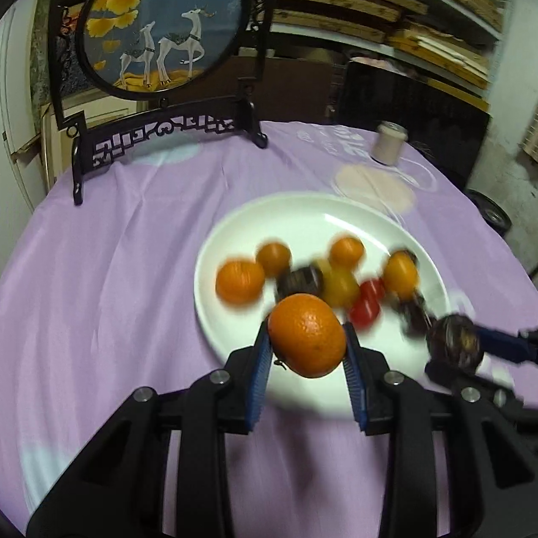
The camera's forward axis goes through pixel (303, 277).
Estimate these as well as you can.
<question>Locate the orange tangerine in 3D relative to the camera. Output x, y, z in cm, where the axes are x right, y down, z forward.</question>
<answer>(0.1, 2.8, 9.6)</answer>
